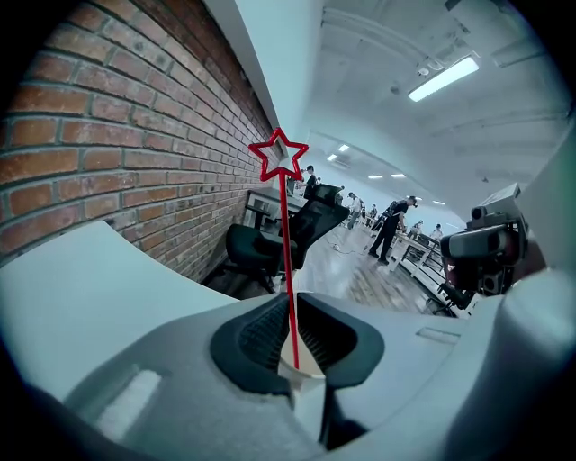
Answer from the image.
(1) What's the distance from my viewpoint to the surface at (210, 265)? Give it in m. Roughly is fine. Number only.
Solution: 1.0
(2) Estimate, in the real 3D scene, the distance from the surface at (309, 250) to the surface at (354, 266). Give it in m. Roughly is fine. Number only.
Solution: 0.8
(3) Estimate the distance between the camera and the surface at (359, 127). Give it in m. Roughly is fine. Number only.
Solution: 2.1
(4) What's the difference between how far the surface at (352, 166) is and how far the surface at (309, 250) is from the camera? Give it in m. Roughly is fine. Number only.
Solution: 2.0
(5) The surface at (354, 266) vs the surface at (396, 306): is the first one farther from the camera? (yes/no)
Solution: Yes
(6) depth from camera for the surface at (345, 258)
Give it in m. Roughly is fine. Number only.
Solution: 2.4
